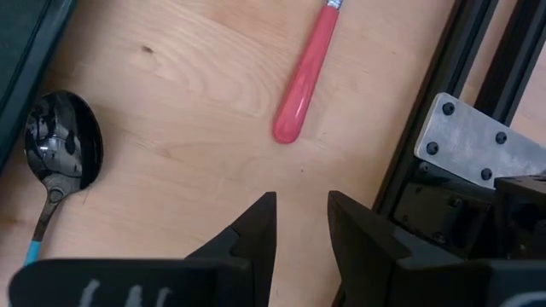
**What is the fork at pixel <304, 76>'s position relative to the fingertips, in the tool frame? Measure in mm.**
right: 10, up: 40, forward: 90

